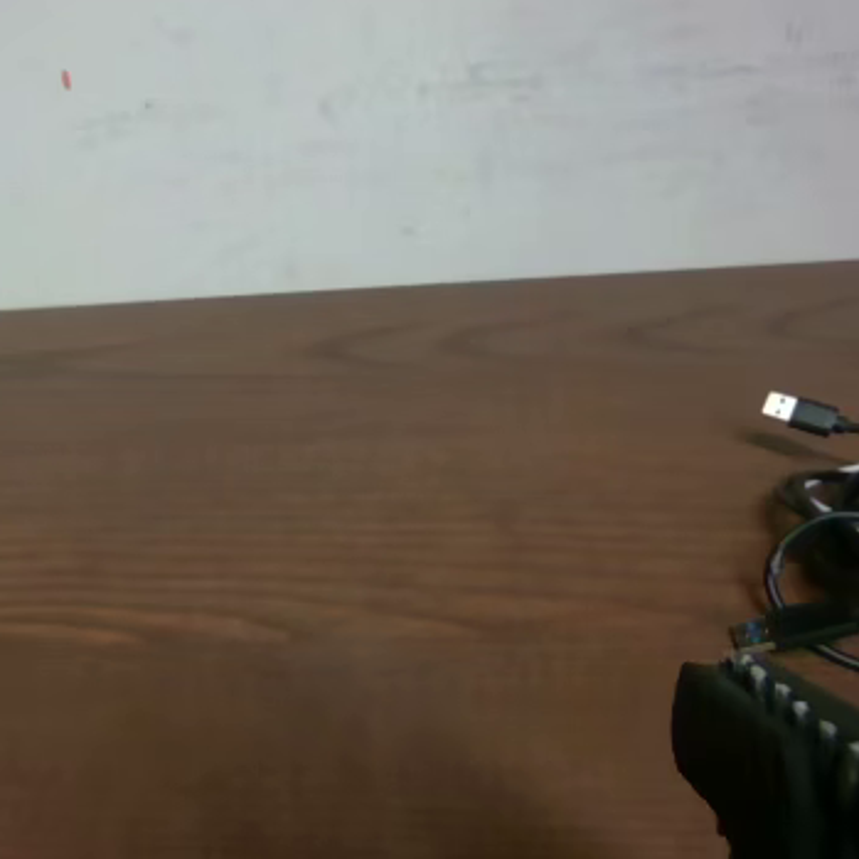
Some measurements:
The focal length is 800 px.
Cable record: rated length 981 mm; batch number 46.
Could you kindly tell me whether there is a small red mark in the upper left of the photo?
Yes, there is a small red mark in the upper left.
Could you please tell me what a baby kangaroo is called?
A joey
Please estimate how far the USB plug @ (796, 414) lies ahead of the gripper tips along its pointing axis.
26.3 centimetres
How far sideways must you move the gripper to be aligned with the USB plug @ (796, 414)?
22.3 centimetres to the right
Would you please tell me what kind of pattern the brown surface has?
A wood-grain pattern
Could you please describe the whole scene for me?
A brown wood-grain surface fills most of the view, with a pale, scuffed surface behind it. On the right there are dark cables, including one with a metal-tipped connector, and a dark object with a row of light-coloured ridges sits in the lower right corner.
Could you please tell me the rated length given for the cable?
The cable's rated length is given as 981 mm.
